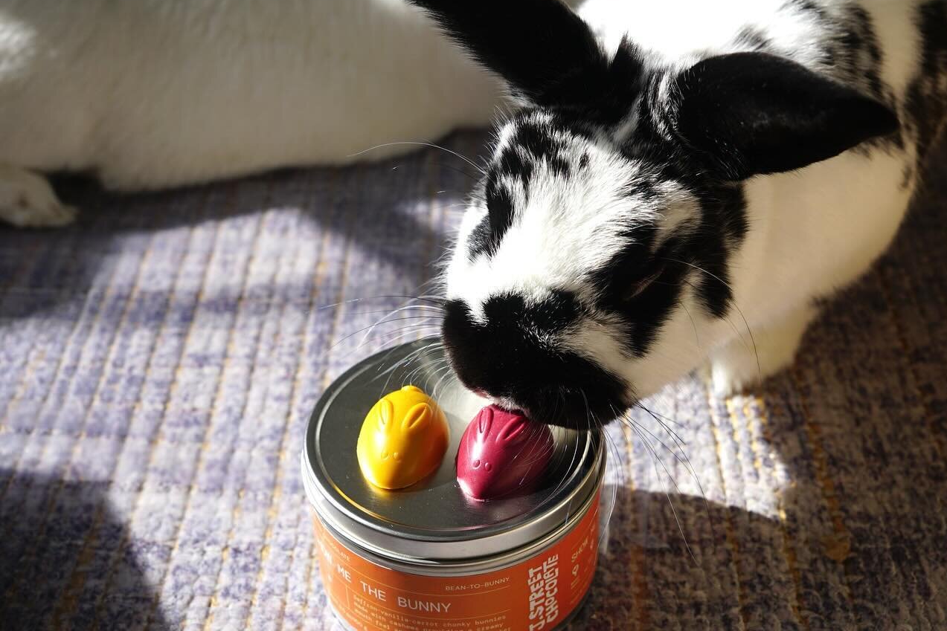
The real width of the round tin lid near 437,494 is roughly 9 cm.
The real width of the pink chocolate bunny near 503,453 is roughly 3 cm.
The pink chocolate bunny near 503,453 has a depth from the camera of 48 cm.
